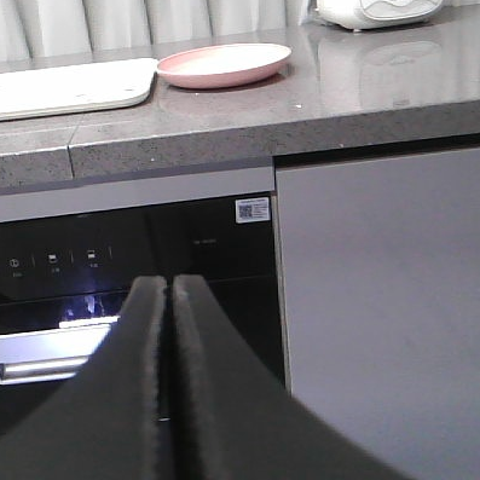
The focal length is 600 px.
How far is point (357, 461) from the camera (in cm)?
6.2
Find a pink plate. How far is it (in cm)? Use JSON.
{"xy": [227, 74], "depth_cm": 78.6}
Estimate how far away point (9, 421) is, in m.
0.826
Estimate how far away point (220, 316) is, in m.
0.098
